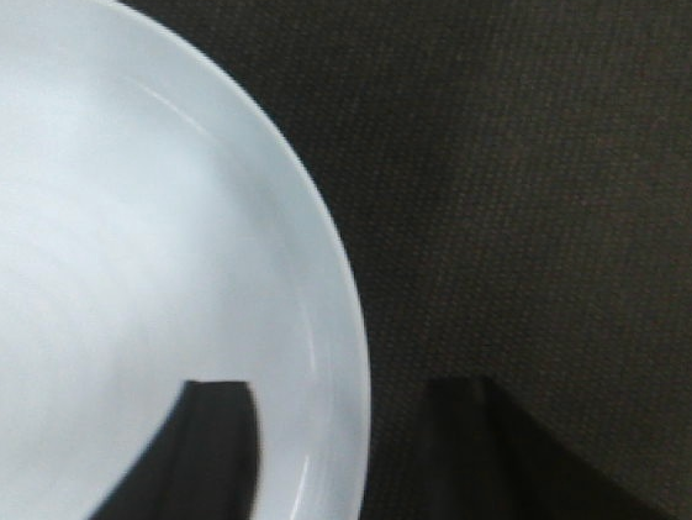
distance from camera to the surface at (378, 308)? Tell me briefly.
Looks like 145 millimeters.
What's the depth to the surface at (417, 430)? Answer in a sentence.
The camera is 143 millimeters from the surface at (417, 430).
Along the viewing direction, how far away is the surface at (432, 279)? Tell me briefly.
147 millimeters.
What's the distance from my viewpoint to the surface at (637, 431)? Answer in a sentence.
That's 153 millimeters.
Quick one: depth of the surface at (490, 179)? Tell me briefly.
About 151 millimeters from the camera.
